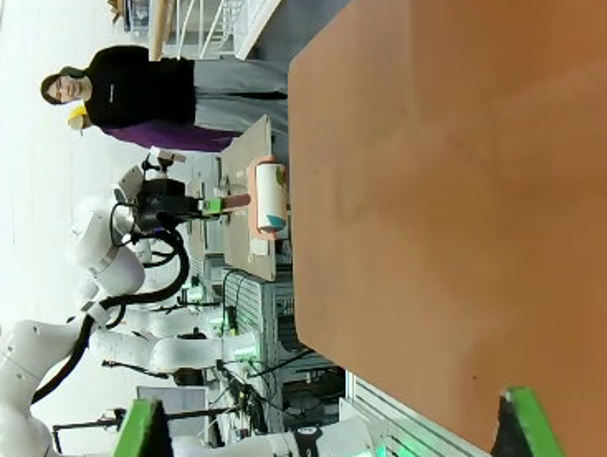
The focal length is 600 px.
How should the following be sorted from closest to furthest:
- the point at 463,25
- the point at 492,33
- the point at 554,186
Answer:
1. the point at 554,186
2. the point at 492,33
3. the point at 463,25

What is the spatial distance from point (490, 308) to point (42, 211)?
3454 millimetres

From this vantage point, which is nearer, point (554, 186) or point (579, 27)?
point (579, 27)

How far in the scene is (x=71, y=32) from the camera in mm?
3580

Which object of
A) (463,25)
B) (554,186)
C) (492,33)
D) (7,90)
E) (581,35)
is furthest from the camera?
(7,90)

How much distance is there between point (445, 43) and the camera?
2.177 ft

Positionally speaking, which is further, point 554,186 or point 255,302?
point 255,302

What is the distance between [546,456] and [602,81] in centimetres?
38.5

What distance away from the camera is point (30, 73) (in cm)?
350.1

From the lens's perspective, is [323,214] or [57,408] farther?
[57,408]

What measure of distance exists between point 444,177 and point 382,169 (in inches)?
7.29

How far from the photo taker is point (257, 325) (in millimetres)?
2256

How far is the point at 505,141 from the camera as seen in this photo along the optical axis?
21.92 inches

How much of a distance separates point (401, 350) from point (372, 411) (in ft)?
1.120

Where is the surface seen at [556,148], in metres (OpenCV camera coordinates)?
(0.215, -0.071, 0.478)

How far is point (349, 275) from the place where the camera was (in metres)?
0.998

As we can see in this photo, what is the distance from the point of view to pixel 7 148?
3.454 meters

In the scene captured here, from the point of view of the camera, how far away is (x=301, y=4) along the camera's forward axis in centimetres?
361.2

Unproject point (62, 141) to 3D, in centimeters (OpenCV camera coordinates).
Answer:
(-152.4, -55.5, 355.2)

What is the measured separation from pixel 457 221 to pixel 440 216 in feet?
0.120

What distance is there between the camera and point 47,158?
352.4 centimetres

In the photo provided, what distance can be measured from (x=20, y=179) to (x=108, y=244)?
9.185 ft

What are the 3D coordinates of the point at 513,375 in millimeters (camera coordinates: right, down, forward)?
(202, 141, 541)
